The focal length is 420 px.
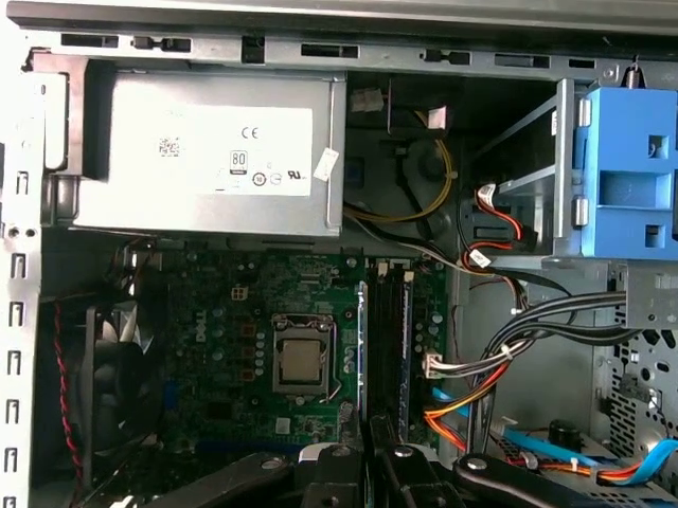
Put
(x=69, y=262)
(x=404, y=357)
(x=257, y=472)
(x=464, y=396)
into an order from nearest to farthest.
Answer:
(x=257, y=472), (x=69, y=262), (x=464, y=396), (x=404, y=357)

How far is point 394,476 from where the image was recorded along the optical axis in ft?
0.315

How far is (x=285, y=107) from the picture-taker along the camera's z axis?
0.670 ft

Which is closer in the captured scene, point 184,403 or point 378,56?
point 378,56

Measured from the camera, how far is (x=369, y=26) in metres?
0.191

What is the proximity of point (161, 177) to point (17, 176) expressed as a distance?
0.204 ft

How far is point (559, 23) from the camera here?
19.1 centimetres

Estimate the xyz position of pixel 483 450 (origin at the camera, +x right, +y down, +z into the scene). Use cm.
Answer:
(10.1, 13.2, 28.8)

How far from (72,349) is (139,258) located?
4.06 inches

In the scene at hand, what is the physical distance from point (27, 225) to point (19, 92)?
0.061 m

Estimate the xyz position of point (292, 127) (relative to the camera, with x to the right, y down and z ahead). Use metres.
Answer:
(-0.022, -0.064, 0.204)

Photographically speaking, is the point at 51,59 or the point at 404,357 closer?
the point at 51,59

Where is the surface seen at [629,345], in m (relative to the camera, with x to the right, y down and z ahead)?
(0.238, 0.070, 0.339)

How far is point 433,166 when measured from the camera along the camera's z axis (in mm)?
358

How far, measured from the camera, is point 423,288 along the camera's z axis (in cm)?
34.8

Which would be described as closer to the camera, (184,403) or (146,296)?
(146,296)

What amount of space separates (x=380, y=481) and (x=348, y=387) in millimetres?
248

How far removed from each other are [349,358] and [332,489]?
0.858 feet

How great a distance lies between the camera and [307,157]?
20.5 cm

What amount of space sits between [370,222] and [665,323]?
0.200m

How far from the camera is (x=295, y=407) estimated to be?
346 millimetres

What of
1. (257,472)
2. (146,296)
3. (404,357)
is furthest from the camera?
(404,357)

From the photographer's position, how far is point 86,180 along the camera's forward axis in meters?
0.202
